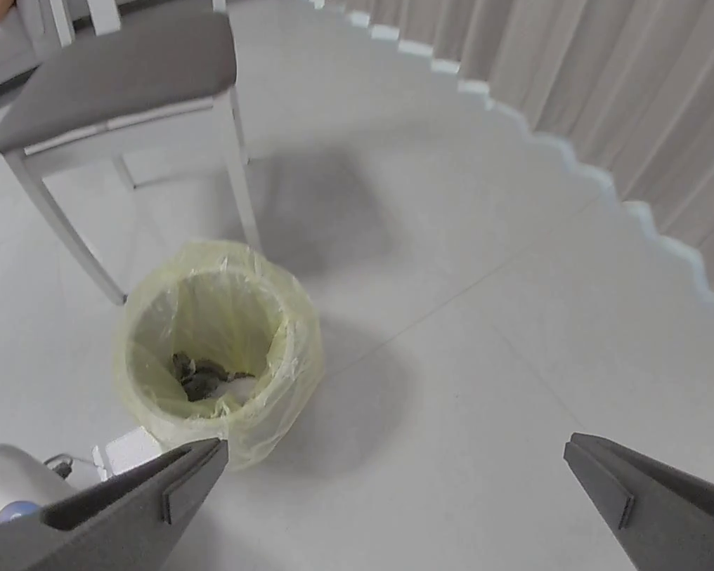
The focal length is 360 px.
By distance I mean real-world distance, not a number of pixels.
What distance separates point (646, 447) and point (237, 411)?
789 millimetres

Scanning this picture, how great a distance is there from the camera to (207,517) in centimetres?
53.6

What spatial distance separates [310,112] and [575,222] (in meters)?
0.90

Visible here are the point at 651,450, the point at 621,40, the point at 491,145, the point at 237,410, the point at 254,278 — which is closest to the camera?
the point at 237,410

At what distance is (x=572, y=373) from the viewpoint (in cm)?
68.3

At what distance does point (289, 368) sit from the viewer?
441 millimetres

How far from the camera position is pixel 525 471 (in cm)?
58.4

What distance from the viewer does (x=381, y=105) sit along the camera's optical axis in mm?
1172

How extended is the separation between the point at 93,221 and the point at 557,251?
1232 mm

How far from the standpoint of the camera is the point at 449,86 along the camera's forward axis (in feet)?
4.24

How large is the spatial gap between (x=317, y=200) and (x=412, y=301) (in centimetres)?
36.4

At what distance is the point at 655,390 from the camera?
0.65 metres

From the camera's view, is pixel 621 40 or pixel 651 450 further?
pixel 621 40

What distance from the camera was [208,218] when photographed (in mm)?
870

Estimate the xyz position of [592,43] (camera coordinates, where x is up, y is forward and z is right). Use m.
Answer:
(0.712, 0.806, 0.684)

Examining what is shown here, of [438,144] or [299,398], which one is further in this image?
[438,144]

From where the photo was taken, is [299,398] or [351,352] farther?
[351,352]

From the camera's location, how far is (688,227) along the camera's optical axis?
801 mm

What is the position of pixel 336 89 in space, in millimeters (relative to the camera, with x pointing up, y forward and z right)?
(711, 1222, -83)

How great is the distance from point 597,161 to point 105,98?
4.176 feet

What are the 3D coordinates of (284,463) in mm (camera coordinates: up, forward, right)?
(-306, 593, -128)

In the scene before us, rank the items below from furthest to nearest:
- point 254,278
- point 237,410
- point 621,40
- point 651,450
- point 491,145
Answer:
point 491,145, point 621,40, point 651,450, point 254,278, point 237,410

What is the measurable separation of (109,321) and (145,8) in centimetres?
227.6
